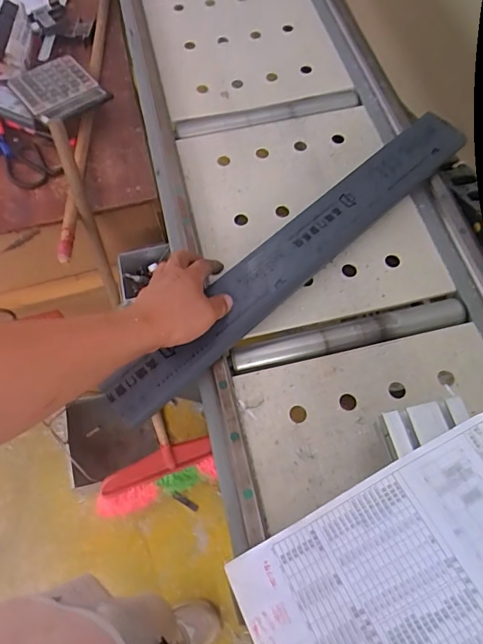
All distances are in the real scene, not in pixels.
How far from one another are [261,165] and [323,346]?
30.5 centimetres

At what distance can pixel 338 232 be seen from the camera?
24.06 inches

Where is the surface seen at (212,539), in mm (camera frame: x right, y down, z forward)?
(-73, 558, 1226)

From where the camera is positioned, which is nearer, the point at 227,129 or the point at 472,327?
the point at 472,327

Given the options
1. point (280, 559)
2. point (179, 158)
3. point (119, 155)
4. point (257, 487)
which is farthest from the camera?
point (119, 155)

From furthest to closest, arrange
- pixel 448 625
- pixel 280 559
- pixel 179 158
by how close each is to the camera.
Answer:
1. pixel 179 158
2. pixel 280 559
3. pixel 448 625

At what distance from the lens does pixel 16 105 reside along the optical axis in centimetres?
86.0

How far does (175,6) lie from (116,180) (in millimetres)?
363

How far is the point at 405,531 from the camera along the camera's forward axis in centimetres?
41.7

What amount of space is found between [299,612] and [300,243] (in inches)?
15.71

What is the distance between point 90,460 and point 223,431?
3.030 feet

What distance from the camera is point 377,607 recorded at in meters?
0.408

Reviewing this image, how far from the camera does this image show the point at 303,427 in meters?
0.544

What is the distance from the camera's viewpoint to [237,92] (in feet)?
2.638

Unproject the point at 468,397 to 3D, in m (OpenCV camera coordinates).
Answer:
(0.256, 0.085, 0.540)

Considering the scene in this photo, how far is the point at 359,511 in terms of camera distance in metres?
0.438

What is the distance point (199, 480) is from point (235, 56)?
0.960 m

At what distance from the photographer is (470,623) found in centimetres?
38.1

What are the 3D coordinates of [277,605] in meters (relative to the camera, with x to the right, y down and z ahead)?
(0.032, 0.257, 0.433)

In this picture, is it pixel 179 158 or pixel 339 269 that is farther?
pixel 179 158

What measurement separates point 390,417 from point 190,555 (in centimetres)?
94.8

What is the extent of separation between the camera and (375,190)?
24.70 inches

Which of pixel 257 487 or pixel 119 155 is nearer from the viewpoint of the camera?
pixel 257 487
